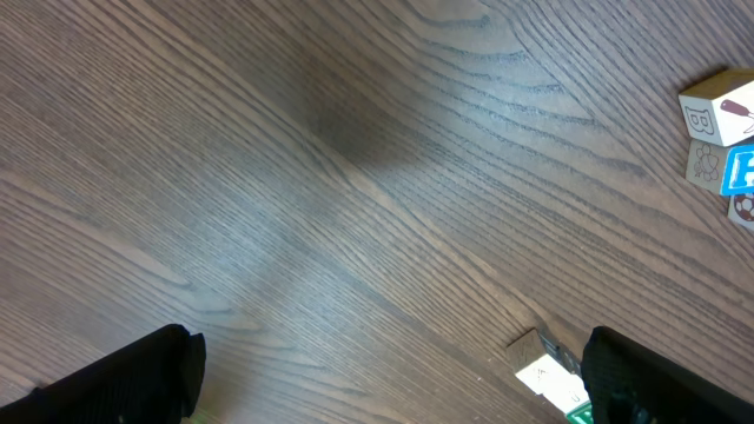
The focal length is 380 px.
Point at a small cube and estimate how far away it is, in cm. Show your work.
Pixel: (719, 100)
Endpoints: (716, 75), (716, 144)
Size in pixels = 144 − 75 = 69 px
True size ≈ 4.0 cm
Depth = focal length × true size / size in pixels = 380 × 4.0 / 69 = 22.0 cm
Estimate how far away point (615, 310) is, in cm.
29.7
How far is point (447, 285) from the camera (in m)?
0.295
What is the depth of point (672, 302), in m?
0.292
